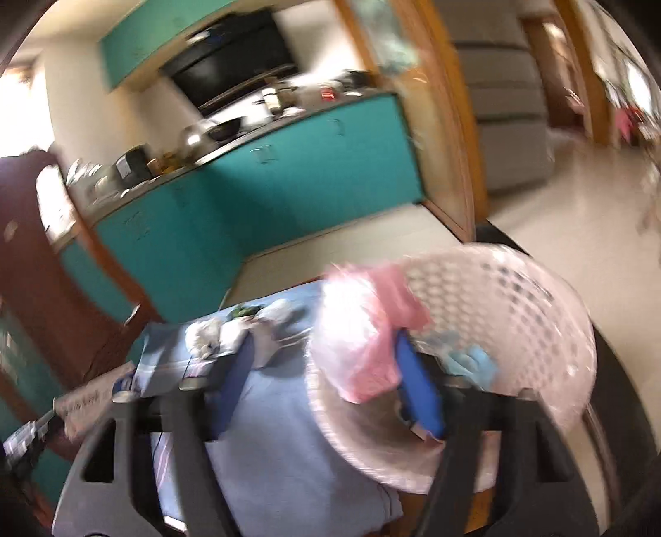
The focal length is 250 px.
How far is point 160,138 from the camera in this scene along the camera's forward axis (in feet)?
5.296

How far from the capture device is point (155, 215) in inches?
36.89

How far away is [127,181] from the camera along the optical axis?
1075mm

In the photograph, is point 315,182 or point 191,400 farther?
point 315,182

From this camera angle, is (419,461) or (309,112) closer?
(419,461)

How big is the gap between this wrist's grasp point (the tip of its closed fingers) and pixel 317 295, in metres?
0.259

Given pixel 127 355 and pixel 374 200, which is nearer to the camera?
pixel 127 355

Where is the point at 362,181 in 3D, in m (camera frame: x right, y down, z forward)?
(0.209, -0.525, 1.463)

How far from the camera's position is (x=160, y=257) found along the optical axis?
0.926 metres

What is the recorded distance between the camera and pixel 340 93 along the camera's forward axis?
1.548 metres

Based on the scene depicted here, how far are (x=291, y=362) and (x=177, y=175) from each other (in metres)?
1.284

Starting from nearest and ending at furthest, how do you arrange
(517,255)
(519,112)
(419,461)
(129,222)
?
(419,461), (517,255), (129,222), (519,112)

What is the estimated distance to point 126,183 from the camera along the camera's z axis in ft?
3.537

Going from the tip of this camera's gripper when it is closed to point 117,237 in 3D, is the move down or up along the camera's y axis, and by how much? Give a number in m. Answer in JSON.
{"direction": "up", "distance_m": 0.152}

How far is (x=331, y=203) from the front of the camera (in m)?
1.536

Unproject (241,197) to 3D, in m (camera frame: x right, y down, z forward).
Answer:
(-0.540, -0.446, 1.500)

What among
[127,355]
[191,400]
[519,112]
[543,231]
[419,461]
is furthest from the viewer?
[519,112]

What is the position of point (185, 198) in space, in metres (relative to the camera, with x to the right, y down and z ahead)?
(-0.769, -0.377, 1.191)

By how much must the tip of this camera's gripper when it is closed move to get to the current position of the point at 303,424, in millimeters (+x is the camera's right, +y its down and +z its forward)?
(-25, 120, 91)

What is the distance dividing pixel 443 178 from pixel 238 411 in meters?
1.219

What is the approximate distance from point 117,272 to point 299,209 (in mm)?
1238

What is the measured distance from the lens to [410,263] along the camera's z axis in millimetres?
310

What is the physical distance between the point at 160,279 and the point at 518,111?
211.7 cm

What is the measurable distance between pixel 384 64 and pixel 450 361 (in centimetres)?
162.7

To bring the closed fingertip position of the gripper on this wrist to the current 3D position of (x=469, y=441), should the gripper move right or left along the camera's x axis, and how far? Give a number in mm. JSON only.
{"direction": "right", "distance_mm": 39}

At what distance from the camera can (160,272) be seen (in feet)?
2.956

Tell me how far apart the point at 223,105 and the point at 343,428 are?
2053mm
